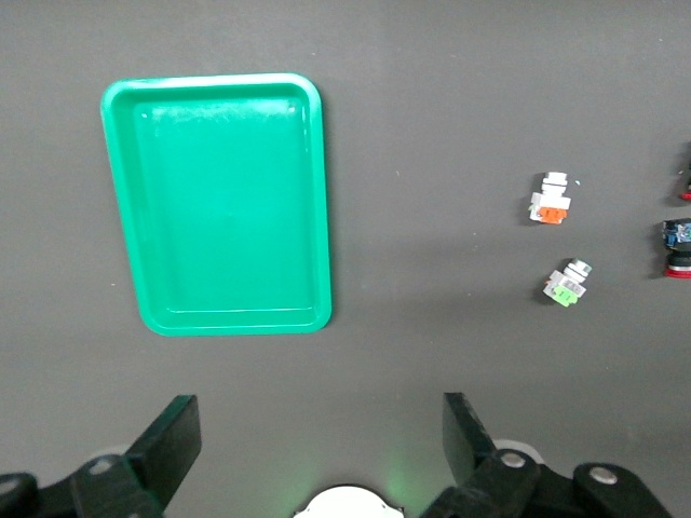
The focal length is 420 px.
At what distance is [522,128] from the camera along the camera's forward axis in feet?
1.712

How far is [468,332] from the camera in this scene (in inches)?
23.79

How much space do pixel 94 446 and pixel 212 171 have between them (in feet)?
1.632

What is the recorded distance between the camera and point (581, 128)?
520 mm

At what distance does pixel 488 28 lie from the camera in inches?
19.24

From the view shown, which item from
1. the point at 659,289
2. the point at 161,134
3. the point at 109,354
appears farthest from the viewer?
the point at 109,354

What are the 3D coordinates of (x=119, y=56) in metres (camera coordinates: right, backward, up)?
(-0.278, -0.503, 0.251)

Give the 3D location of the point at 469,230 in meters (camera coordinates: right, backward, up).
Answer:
(0.161, -0.561, 0.045)

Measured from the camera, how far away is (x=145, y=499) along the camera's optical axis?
8.6cm

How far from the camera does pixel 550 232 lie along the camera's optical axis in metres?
0.561

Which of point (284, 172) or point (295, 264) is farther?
point (295, 264)

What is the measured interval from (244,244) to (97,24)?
1.023 ft

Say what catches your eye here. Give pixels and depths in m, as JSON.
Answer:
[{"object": "green tray", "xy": [220, 205], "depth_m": 0.553}, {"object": "grey-white buttons", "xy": [552, 201], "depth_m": 0.521}]

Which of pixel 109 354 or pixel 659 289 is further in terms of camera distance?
pixel 109 354

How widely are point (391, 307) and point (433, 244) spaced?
0.107 m

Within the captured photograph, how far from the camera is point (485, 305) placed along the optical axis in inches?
23.30

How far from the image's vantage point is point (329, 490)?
68.7 centimetres

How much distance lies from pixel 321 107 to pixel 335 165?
0.076 meters
